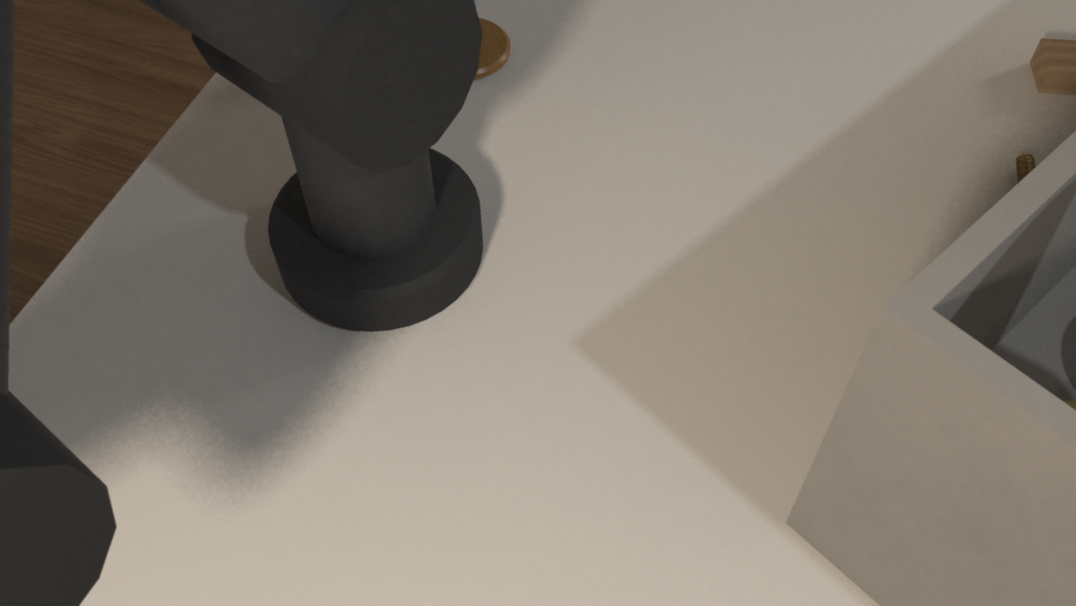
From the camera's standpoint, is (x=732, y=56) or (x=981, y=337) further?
(x=732, y=56)

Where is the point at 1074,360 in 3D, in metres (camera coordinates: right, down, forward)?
(0.272, 0.029, 0.523)

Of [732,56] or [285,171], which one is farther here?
[732,56]

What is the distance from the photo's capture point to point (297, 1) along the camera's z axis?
14.73 inches

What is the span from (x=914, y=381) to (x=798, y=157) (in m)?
0.289

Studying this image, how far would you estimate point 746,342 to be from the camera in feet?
1.753

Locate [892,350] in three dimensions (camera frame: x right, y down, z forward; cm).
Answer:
(11.9, 1.6, 34.6)

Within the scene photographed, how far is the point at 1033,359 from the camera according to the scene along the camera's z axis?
52.3cm

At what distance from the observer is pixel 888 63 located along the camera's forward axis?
66.0 centimetres

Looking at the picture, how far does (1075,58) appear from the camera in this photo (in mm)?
631

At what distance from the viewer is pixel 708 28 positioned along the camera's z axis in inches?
26.84

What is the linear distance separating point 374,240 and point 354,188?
3.8cm

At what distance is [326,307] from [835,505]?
26.4cm

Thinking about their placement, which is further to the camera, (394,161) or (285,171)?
(285,171)

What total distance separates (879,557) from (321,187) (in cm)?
29.9

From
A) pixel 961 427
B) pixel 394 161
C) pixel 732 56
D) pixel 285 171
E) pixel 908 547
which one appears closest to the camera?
pixel 961 427

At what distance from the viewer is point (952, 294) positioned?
34.9 centimetres

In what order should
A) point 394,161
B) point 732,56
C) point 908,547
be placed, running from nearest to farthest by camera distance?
point 908,547
point 394,161
point 732,56

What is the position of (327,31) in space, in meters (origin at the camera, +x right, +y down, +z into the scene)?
(-0.081, -0.104, 0.396)

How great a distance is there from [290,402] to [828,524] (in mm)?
263

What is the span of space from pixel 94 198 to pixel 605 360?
1205mm

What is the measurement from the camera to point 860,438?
1.281ft

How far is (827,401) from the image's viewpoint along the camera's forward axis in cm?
51.3
